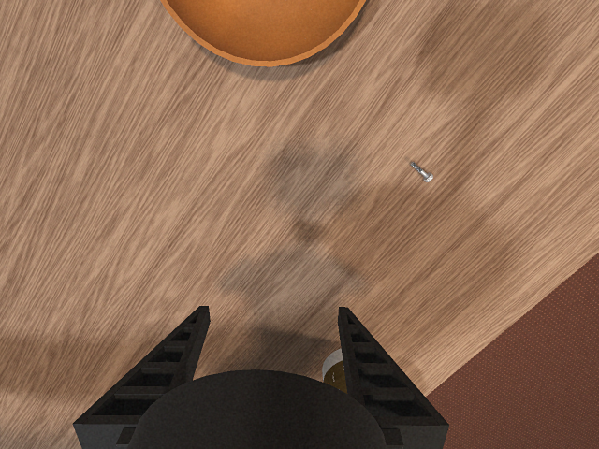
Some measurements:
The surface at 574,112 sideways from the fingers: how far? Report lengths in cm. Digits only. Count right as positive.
+21

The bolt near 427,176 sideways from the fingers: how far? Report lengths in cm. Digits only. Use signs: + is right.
+11

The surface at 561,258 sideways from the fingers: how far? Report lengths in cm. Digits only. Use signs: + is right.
+23

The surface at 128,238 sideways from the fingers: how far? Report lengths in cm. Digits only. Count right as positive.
-12

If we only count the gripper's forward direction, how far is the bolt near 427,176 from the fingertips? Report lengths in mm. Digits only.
120

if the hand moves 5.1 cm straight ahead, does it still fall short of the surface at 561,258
Yes.

